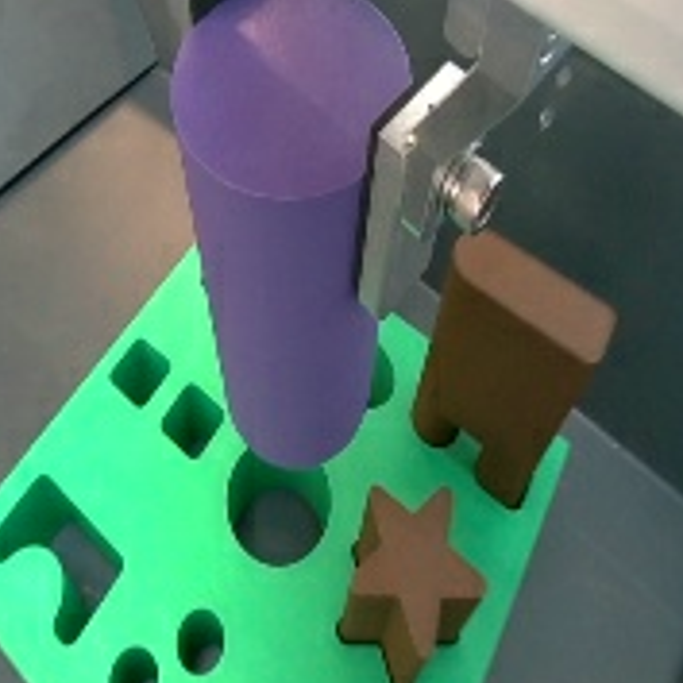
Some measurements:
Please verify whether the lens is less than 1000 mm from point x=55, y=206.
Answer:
yep
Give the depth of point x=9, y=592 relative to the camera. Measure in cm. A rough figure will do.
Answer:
27 cm
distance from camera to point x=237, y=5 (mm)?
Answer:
137 mm
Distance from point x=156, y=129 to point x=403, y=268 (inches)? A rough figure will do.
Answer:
16 in
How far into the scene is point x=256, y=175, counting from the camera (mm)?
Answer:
116 mm
